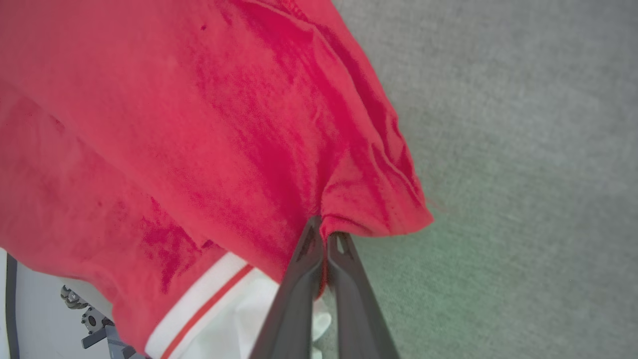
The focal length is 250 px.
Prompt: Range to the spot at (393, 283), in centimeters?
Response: 12.9 centimeters.

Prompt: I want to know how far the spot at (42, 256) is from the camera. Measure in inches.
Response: 6.5 inches.

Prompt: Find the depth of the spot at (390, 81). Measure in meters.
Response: 0.118 meters.

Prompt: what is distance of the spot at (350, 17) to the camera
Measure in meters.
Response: 0.118 meters.

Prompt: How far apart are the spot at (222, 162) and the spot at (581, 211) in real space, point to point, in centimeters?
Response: 17.2 centimeters.

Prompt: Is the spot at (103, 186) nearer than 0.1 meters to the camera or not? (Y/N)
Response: N.

